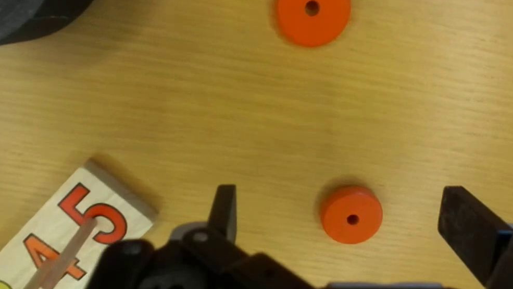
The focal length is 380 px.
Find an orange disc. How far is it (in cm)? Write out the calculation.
Location: (313, 4)
Opposite edges: (276, 7), (350, 7)
Apparent size = 350 - 276 = 74 px
True size ≈ 3.6 cm
Distance from the camera = focal length × true size / apparent size = 380 × 3.6 / 74 = 18.5 cm
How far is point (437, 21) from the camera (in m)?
0.200
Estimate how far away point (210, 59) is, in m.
0.205
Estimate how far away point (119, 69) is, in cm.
20.6
